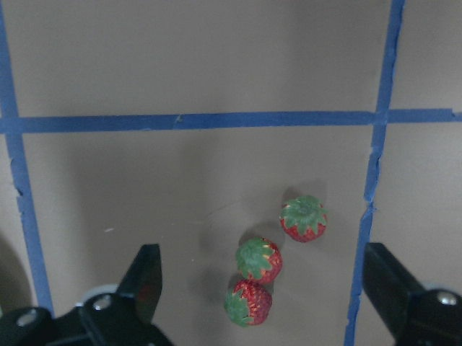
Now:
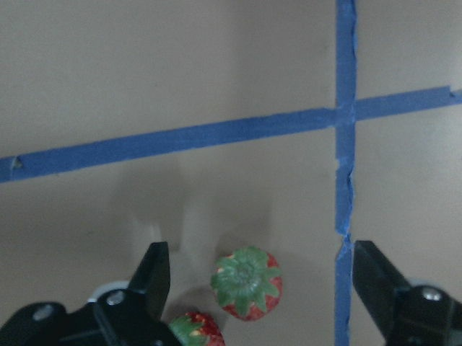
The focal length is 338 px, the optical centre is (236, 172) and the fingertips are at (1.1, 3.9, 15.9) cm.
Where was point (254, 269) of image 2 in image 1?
[311, 206]
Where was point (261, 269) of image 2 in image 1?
[316, 207]
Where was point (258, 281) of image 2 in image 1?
[314, 213]
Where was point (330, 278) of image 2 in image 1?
[356, 232]
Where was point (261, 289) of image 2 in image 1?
[315, 218]
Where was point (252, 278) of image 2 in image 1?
[310, 211]
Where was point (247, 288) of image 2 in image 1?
[307, 217]
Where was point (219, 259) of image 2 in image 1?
[286, 201]
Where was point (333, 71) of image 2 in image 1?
[377, 88]
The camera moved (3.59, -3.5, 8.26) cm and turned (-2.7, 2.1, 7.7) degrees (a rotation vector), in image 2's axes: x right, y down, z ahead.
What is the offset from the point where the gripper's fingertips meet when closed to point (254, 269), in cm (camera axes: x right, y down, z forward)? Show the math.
In image 1: (311, 206)
Lens distortion: small
Corrected for the turn = (311, 206) rotated by (2.7, -2.1, -7.7) degrees = (301, 180)
Disparity in y = 180 - 269 = -89 px
Pixels from centre = 180 - 172 = 8 px
Depth = (focal length · move down - pixels from centre · move ahead) / disparity = (338 · (-3.5) - 8 · 8.26) / (-89) = (-1183 - 66.08) / (-89) = -1249.08 / (-89) = 14.0 cm
Right of the camera = (x - centre x) · depth / focal length = (254 - 236) · 14.0 / 338 = 0.7 cm
Down from the camera = (y - centre y) · depth / focal length = (269 - 172) · 14.0 / 338 = 4.0 cm
Offset = (right, down, depth) - fingertips = (0.7, 4.0, 14.0) - (1.1, 3.9, 15.9) = (-0.4, 0.1, -1.9) cm
Between the fingers? yes
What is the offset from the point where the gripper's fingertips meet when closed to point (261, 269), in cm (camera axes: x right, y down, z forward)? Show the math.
In image 1: (316, 207)
Lens distortion: small
Corrected for the turn = (316, 207) rotated by (2.7, -2.1, -7.7) degrees = (306, 181)
Disparity in y = 181 - 269 = -88 px
Pixels from centre = 181 - 172 = 9 px
Depth = (focal length · move down - pixels from centre · move ahead) / disparity = (338 · (-3.5) - 9 · 8.26) / (-88) = (-1183 - 74.34) / (-88) = -1257.34 / (-88) = 14.3 cm
Right of the camera = (x - centre x) · depth / focal length = (261 - 236) · 14.3 / 338 = 1.1 cm
Down from the camera = (y - centre y) · depth / focal length = (269 - 172) · 14.3 / 338 = 4.1 cm
Offset = (right, down, depth) - fingertips = (1.1, 4.1, 14.3) - (1.1, 3.9, 15.9) = (0.0, 0.2, -1.6) cm
Between the fingers? yes
